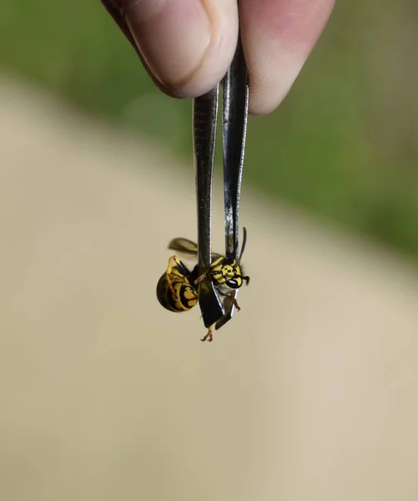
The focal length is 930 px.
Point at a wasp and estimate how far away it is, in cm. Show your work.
Location: (188, 280)
Edges: (157, 290), (241, 266)
Span in pixels = sqrt((241 - 157)**2 + (290 - 266)**2) = 87 px
Physical span ~ 1.3 cm
Depth = focal length * physical span / span in pixels = 930 * 1.3 / 87 = 13.9 cm
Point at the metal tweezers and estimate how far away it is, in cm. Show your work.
Location: (230, 177)
Edges: (208, 327), (240, 39)
Span in pixels = sqrt((240 - 208)**2 + (327 - 39)**2) = 290 px
Physical span ~ 4.3 cm
Depth = focal length * physical span / span in pixels = 930 * 4.3 / 290 = 13.8 cm
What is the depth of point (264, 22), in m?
0.173
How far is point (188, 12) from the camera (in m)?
0.134
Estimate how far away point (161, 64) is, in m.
0.138
